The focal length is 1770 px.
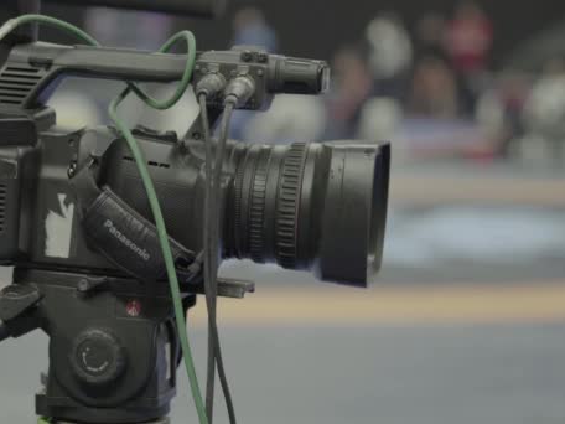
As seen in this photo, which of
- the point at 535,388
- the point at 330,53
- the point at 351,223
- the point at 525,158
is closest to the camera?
the point at 351,223

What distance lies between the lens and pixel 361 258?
220cm

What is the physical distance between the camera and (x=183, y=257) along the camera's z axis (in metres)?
2.19

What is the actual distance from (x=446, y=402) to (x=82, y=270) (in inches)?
90.2

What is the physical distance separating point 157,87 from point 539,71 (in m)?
6.33

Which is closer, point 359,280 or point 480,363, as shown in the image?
point 359,280

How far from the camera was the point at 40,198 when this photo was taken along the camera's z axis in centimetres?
230

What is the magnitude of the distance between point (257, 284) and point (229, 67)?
4.42 m

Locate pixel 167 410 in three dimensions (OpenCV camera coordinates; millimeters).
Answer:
(-155, 269, 2398)

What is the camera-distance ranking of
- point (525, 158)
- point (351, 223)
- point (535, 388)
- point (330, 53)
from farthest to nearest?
point (330, 53), point (525, 158), point (535, 388), point (351, 223)

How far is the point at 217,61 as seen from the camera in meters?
2.25

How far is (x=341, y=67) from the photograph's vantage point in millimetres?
16514

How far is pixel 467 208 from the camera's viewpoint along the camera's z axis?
991cm

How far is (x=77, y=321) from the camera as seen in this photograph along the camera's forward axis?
7.60 ft

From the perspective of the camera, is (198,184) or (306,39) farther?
(306,39)

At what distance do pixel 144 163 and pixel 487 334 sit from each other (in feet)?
11.3

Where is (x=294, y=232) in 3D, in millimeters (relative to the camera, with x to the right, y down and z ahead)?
(15, 26, 2252)

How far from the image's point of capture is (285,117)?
47.9 feet

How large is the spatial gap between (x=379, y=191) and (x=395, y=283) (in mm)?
4314

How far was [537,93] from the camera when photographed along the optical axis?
1566cm

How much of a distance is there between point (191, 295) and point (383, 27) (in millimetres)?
15010

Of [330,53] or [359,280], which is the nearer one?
[359,280]

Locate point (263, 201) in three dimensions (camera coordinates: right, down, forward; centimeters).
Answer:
(-2, -1, 226)
